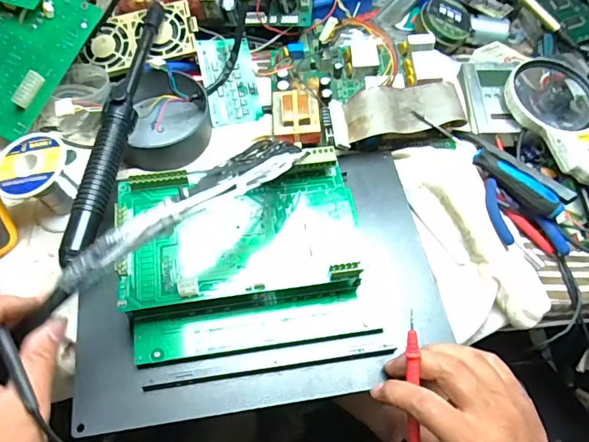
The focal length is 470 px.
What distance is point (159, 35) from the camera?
507 mm

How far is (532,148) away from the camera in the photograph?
1.693ft

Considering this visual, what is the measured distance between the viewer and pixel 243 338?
37.4 cm

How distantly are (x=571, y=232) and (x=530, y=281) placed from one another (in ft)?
0.29

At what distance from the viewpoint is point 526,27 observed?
25.14 inches

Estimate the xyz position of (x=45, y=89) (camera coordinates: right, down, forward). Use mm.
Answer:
(-243, -128, 451)

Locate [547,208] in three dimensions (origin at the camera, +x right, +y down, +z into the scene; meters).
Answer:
(0.232, -0.011, 0.443)

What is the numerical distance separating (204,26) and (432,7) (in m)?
0.27

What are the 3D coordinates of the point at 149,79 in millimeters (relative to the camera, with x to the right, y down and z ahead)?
(-155, -151, 496)

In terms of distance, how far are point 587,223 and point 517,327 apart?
5.28 inches

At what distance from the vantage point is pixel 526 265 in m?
0.43

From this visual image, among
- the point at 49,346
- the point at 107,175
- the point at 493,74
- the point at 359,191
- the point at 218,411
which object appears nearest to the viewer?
the point at 49,346

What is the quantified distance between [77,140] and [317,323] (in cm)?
31.5

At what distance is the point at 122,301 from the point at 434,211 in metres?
0.29

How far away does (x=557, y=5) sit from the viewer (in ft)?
2.02

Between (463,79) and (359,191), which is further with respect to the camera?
(463,79)

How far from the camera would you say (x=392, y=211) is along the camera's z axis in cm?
44.9

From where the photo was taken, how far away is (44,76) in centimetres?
44.8

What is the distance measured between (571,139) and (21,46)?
0.54 meters

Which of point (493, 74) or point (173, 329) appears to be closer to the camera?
point (173, 329)

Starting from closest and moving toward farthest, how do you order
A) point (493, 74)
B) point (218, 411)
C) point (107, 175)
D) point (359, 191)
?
point (218, 411) < point (107, 175) < point (359, 191) < point (493, 74)

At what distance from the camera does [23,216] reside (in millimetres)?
431

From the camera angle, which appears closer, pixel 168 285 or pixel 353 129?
pixel 168 285
